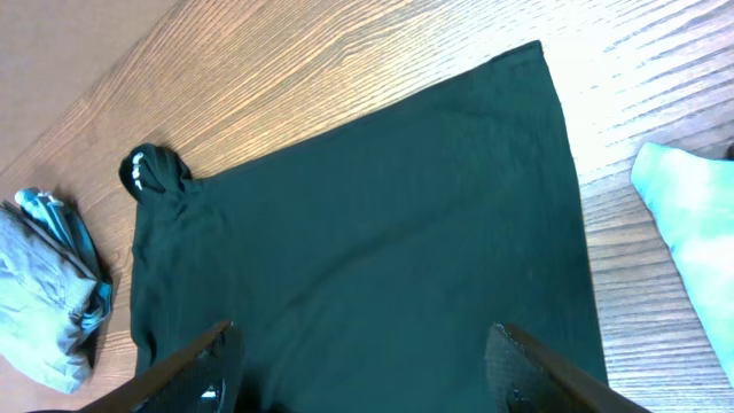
Prompt: Does the TCP fall short of the fabric at (385, 239) after 500 mm along its heading?
Response: No.

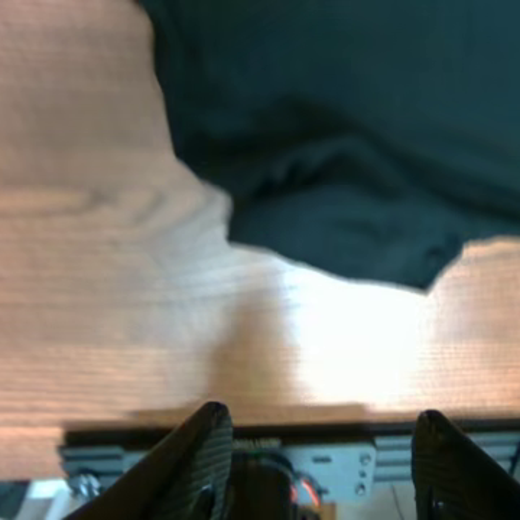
Prompt: Does the TCP fall short of the dark fabric at (405, 127) after 520 mm along its heading?
Response: No.

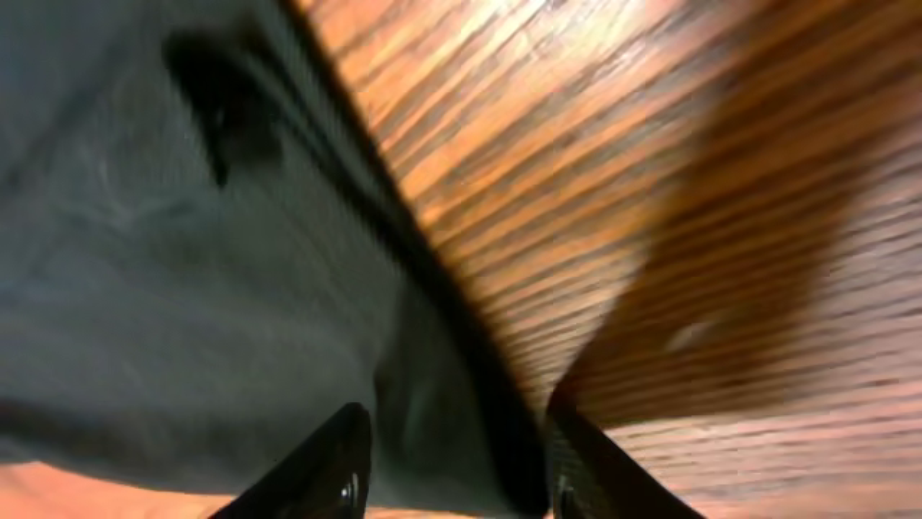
Prompt: Does the TCP fall short of the black fabric at (232, 300) after 10 mm along its heading?
Response: Yes.

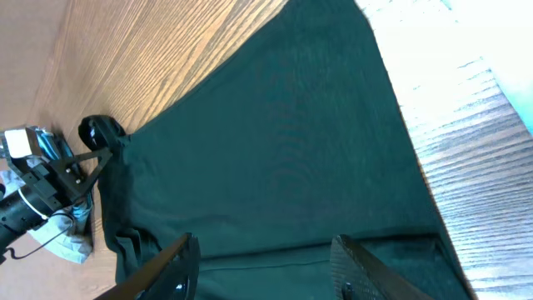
Prompt: Does the TCP fall short of the cloth at (271, 167) after 100 mm along its heading?
Response: Yes.

